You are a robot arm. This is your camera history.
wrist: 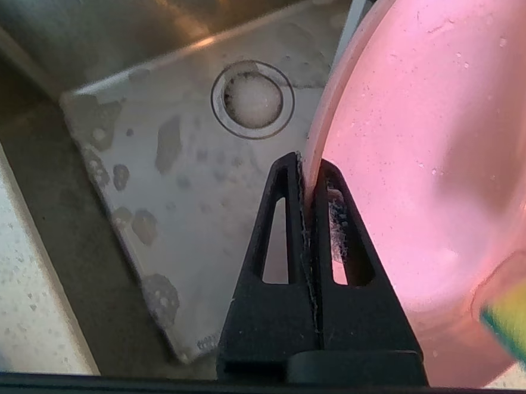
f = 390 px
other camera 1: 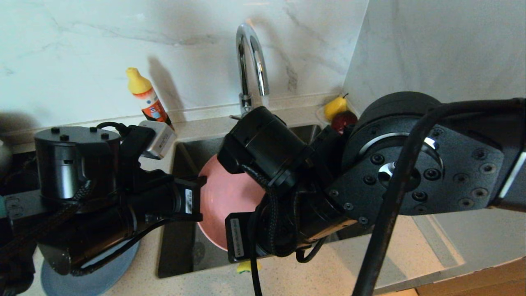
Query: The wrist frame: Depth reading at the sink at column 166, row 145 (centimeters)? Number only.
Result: 51.5
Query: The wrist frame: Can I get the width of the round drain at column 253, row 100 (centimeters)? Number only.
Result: 11.5
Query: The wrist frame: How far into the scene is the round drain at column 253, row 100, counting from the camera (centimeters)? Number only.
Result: 54.9
